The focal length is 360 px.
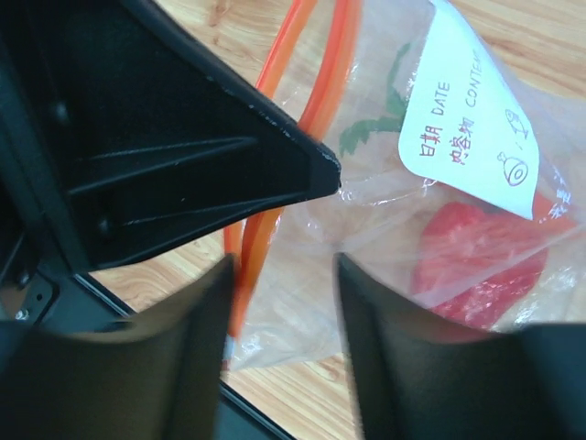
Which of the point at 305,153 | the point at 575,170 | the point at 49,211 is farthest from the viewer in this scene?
the point at 575,170

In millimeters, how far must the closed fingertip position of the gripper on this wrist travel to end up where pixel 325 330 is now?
153

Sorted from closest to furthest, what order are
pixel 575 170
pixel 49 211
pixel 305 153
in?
pixel 49 211
pixel 305 153
pixel 575 170

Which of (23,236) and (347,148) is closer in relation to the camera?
(23,236)

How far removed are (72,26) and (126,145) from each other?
0.027m

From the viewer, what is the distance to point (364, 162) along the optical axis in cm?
30.1

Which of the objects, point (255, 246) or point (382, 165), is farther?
point (382, 165)

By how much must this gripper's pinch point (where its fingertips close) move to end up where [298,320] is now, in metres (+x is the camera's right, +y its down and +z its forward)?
(0.008, 0.062, 0.139)

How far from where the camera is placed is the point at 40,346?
0.038 meters

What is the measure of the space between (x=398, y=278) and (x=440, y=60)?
0.608 feet

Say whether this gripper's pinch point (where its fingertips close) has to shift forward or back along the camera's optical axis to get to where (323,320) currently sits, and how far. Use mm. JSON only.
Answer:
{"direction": "forward", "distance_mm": 135}

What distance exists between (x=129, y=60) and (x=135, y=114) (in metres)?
0.012

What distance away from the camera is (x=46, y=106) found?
0.072 m

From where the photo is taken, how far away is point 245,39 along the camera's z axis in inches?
13.67

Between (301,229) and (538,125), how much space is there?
209 millimetres

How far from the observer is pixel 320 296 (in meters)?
0.287

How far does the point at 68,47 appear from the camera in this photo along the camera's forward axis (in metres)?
0.073

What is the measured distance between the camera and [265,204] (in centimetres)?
11.0

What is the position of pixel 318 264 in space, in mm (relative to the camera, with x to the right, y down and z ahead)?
(24, 38, 293)

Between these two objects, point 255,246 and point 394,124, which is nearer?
point 255,246

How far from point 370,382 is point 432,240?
21.3 cm

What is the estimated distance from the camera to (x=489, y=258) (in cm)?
26.2

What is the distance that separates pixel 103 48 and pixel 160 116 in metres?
0.018

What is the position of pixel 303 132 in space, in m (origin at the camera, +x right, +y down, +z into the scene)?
(0.004, -0.025, 0.105)

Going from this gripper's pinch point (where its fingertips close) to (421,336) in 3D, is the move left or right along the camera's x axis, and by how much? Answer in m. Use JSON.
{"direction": "right", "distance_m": 0.026}

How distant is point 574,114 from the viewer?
27.8 centimetres

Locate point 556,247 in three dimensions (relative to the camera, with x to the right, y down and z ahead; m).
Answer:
(0.197, 0.022, 0.258)
